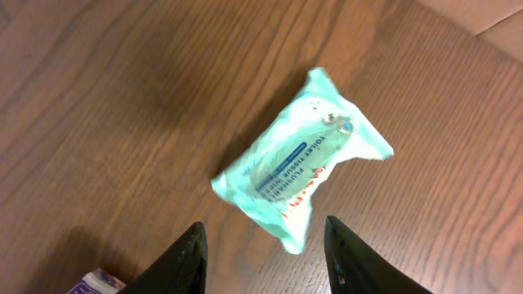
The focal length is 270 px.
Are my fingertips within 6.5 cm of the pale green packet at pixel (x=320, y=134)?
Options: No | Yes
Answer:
No
